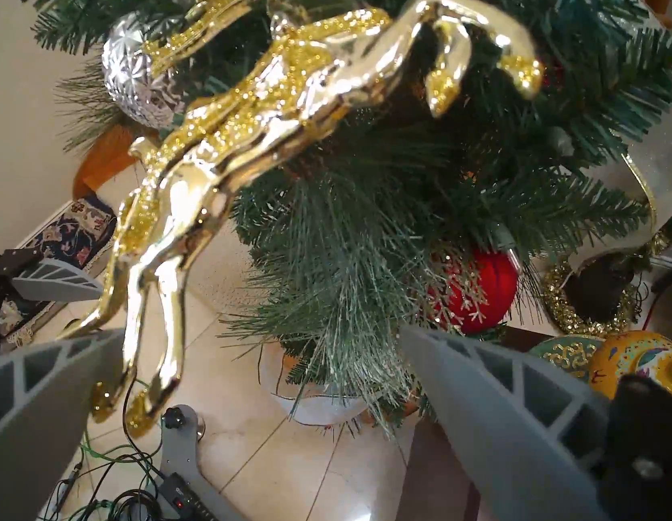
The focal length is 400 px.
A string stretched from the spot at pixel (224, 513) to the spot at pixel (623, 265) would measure 1239 millimeters.
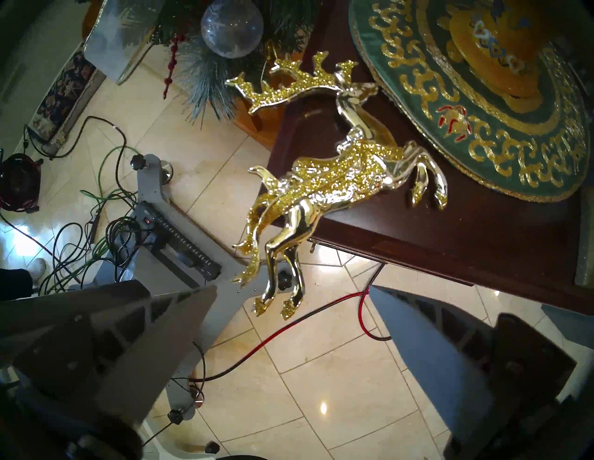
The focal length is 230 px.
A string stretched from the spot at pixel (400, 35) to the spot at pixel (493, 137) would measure 95 millimeters.
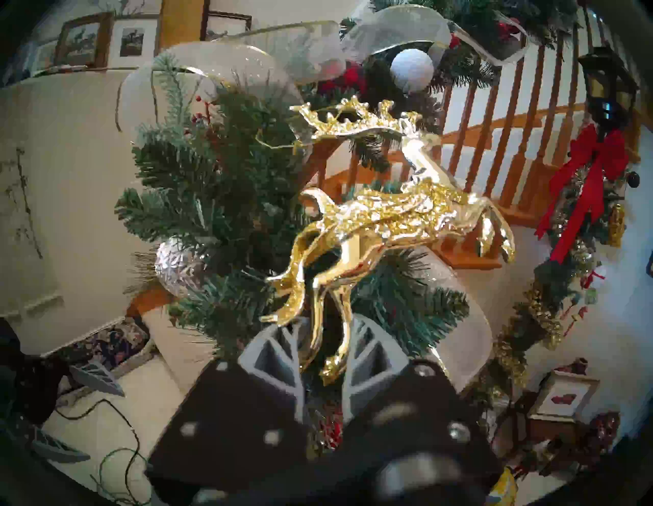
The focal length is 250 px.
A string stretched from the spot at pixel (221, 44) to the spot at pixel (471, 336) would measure 368 millimeters.
